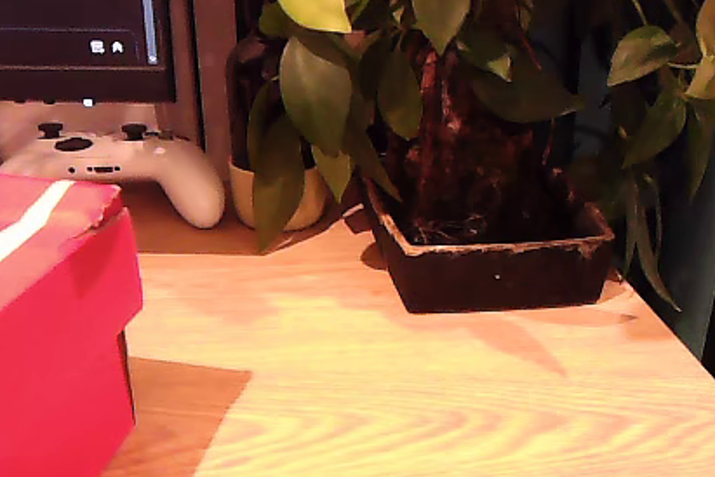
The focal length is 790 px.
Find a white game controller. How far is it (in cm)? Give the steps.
Pixel: (143, 154)
Opposite edges: (39, 140), (223, 190)
Size in the image = sqrt((223 - 39)**2 + (190 - 140)**2) = 191 px
Real size ~ 13.4 cm
Distance = focal length * real size / size in the image = 790 * 13.4 / 191 = 55.4 cm
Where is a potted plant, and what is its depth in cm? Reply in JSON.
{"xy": [444, 47], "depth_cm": 37.0}
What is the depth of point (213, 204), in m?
0.547
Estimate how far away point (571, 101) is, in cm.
42.3
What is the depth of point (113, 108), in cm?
55.5
